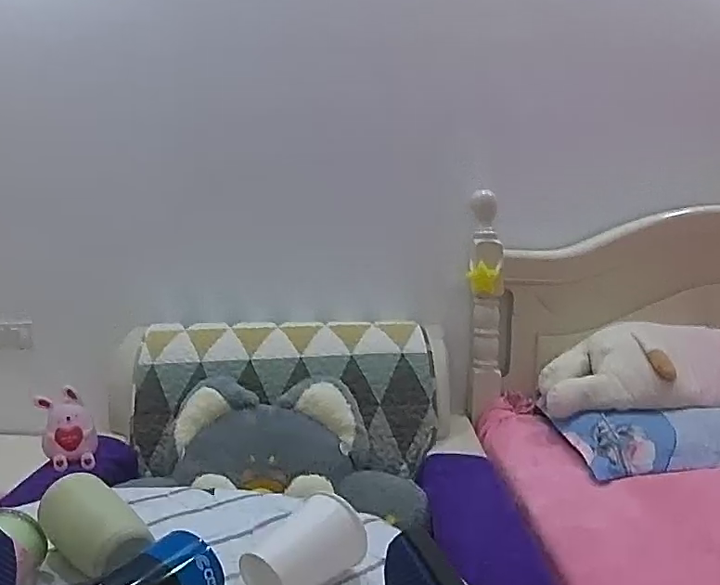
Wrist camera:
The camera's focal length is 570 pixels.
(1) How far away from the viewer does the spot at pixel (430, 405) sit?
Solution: Roughly 1.21 m
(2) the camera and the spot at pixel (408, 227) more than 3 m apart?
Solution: No
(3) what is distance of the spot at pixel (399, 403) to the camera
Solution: Roughly 1.20 m
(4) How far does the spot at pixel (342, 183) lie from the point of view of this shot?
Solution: Roughly 1.35 m
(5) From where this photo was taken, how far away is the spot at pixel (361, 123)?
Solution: Roughly 1.34 m
